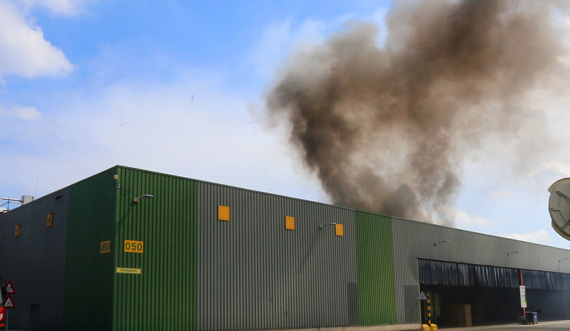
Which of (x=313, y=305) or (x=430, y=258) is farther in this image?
(x=430, y=258)

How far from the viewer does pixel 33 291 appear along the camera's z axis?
102 feet

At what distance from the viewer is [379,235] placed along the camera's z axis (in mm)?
40505

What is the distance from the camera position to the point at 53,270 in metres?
29.5

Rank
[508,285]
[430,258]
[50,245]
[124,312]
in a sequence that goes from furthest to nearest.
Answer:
1. [508,285]
2. [430,258]
3. [50,245]
4. [124,312]

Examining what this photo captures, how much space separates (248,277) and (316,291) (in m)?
5.62

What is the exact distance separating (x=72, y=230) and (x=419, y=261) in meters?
26.1

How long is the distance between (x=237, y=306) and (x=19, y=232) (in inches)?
563

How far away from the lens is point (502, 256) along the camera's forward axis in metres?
55.9

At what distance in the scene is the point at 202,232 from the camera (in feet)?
93.7

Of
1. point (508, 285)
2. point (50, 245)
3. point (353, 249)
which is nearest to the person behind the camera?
point (50, 245)

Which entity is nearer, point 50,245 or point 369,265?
point 50,245

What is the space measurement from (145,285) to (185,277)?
7.53ft

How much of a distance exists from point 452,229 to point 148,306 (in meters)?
30.4

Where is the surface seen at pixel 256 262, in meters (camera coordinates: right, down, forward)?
(-1.51, 5.06, 30.96)

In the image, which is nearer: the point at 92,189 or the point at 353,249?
the point at 92,189

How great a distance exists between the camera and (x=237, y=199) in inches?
1210

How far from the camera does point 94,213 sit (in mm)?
26494

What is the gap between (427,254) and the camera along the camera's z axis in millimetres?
45406

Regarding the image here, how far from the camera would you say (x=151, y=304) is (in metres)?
25.7

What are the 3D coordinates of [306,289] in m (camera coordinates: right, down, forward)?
(1.13, 6.99, 33.62)

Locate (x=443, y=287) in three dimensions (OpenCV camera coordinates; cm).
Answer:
(1299, 998, 4973)

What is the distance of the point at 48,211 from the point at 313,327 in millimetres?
15857
